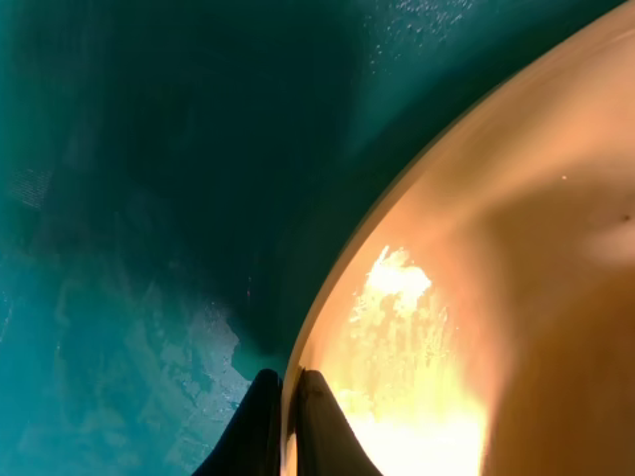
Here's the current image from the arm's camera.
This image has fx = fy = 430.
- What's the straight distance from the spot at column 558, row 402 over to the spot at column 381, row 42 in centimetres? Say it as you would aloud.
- Ten centimetres
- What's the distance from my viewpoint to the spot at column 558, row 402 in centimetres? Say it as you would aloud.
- Eleven centimetres
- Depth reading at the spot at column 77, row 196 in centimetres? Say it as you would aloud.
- Eight centimetres
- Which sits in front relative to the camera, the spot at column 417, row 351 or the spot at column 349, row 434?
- The spot at column 349, row 434
